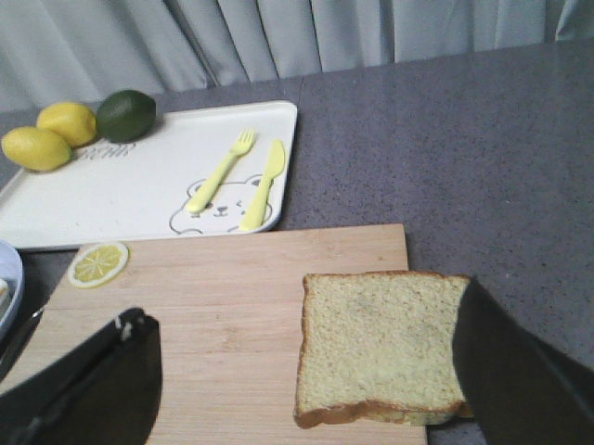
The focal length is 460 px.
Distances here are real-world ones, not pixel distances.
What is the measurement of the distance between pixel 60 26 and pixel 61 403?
0.780 m

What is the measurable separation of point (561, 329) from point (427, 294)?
9.8 centimetres

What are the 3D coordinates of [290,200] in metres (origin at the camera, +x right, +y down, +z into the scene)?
(-0.003, -0.012, 0.495)

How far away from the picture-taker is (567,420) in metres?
0.070

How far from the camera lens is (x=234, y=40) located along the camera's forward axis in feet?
2.264

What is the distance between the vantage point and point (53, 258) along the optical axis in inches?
19.50

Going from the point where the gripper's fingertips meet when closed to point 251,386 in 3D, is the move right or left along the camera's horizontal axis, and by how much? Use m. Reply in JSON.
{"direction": "left", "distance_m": 0.033}

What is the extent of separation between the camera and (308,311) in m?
0.350

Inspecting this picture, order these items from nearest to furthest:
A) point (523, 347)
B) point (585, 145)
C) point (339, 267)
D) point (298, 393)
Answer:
point (523, 347), point (298, 393), point (339, 267), point (585, 145)

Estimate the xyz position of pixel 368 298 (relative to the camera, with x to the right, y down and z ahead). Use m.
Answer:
(0.057, 0.066, 0.350)

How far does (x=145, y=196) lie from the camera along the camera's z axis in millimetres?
543

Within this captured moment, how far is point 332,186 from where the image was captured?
0.500m

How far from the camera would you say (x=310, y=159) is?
0.545 metres

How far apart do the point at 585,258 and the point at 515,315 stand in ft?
0.275

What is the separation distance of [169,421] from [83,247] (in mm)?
225

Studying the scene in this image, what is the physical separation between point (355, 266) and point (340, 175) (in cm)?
14.7

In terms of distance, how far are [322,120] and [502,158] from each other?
22.9 cm

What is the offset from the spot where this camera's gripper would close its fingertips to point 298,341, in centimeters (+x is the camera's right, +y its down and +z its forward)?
(0.0, 6.8, 23.6)

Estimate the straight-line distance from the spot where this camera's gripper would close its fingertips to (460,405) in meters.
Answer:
0.215

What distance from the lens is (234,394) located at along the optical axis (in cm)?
32.8

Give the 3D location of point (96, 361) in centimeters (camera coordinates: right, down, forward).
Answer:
(-3.7, 2.8, 8.8)

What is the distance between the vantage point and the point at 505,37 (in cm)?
65.3

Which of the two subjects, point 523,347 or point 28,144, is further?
point 28,144

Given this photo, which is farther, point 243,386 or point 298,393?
point 243,386

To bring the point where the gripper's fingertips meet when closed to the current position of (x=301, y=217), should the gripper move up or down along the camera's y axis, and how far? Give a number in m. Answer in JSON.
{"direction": "up", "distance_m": 0.026}

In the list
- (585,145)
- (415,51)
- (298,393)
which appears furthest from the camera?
(415,51)

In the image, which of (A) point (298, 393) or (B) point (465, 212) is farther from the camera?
(B) point (465, 212)
